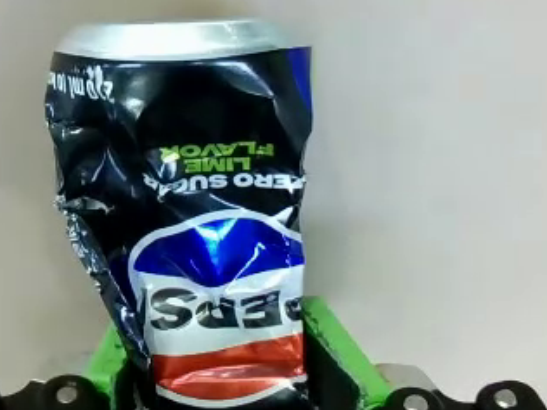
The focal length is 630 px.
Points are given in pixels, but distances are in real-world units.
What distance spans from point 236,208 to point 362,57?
2.71 inches

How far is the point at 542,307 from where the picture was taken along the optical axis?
21.6 centimetres

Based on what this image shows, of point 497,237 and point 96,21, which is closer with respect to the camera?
point 96,21

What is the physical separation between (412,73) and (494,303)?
88 millimetres

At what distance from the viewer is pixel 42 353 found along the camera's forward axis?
179 mm

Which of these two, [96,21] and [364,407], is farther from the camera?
[96,21]

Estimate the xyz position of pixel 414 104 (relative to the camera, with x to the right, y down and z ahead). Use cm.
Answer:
(4.1, -2.8, 17.7)

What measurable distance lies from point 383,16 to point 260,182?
0.071m

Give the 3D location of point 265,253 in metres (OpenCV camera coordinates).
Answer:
(-0.001, 0.010, 0.128)

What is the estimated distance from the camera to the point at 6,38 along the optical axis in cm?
14.6

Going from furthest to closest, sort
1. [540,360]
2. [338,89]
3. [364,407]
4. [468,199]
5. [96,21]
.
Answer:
[540,360] > [468,199] > [338,89] > [96,21] > [364,407]

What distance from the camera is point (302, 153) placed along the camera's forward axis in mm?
128

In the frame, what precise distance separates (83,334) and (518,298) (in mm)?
147

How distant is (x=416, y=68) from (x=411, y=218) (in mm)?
46

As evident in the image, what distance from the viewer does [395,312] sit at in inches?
7.91

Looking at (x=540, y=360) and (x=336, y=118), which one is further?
(x=540, y=360)

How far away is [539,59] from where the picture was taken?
182mm

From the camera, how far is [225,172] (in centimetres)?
12.1

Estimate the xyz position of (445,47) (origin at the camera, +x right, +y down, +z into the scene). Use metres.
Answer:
(0.050, -0.044, 0.173)

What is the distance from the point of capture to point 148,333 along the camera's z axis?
0.127 meters

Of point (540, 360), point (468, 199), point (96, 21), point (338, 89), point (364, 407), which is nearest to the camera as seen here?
point (364, 407)

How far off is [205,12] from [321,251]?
3.03 inches

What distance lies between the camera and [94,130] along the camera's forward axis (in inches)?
4.60
